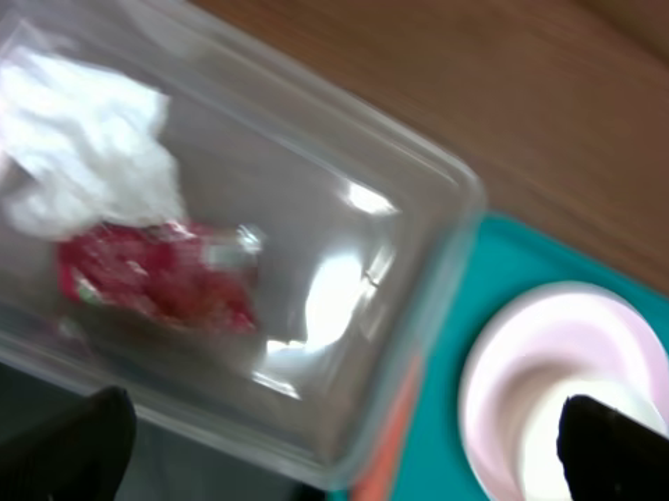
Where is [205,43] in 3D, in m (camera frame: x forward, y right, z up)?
(0.318, -0.090, 0.145)

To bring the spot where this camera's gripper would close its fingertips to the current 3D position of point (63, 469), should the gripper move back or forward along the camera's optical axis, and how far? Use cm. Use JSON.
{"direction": "back", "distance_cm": 2.1}

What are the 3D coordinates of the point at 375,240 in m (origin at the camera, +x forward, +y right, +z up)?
(0.338, 0.031, 0.008)

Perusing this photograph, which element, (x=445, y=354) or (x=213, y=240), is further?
(x=445, y=354)

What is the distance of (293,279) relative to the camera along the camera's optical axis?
0.33 metres

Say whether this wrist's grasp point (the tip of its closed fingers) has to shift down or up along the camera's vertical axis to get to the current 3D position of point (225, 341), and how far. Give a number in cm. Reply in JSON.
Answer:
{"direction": "down", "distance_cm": 3.0}

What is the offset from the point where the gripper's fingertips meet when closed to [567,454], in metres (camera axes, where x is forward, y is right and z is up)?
(-0.005, 0.046, -0.008)

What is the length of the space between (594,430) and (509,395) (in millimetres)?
292

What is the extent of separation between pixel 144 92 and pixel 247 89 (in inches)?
2.70

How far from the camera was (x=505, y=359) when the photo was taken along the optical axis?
34.4cm

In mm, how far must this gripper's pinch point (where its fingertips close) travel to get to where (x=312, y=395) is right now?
243

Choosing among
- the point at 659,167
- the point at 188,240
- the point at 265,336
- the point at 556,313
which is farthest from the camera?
the point at 659,167

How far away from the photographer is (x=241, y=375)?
31.8 cm

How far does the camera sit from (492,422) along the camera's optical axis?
34.4 centimetres

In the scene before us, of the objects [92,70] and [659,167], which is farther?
[659,167]

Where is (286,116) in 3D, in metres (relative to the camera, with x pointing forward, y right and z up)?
(0.330, -0.035, 0.097)

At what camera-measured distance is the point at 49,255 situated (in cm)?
29.9

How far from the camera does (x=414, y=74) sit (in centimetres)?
35.0

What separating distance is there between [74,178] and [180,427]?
168 millimetres

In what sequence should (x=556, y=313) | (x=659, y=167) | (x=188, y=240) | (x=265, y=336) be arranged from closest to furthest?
(x=188, y=240), (x=265, y=336), (x=556, y=313), (x=659, y=167)

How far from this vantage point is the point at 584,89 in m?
0.38

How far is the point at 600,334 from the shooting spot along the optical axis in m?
0.36

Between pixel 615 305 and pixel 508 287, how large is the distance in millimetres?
86

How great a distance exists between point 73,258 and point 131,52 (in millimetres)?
145

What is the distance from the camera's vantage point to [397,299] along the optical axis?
1.117 feet

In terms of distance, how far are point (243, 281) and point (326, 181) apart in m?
0.09

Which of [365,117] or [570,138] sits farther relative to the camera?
[570,138]
